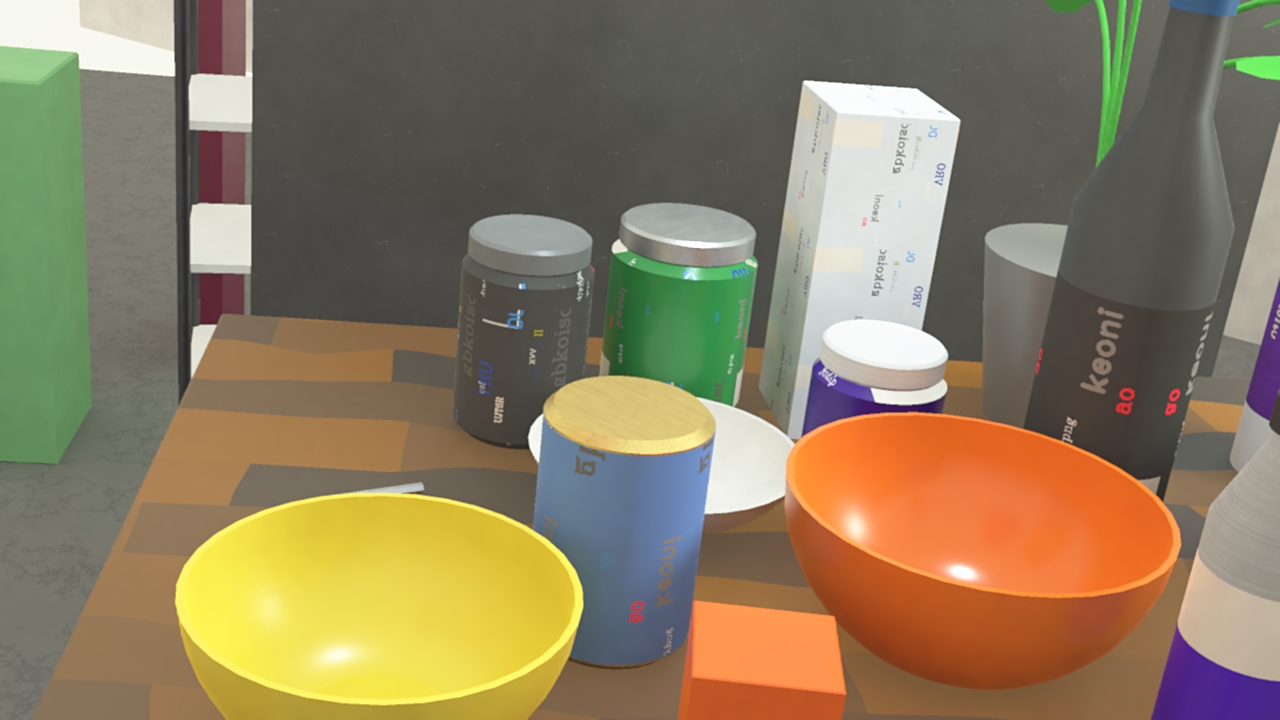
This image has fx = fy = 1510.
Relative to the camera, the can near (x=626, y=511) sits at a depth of 622 mm.
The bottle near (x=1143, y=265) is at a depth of 708 mm.
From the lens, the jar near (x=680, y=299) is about 846 mm away.
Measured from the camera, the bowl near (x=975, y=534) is 756 mm away.
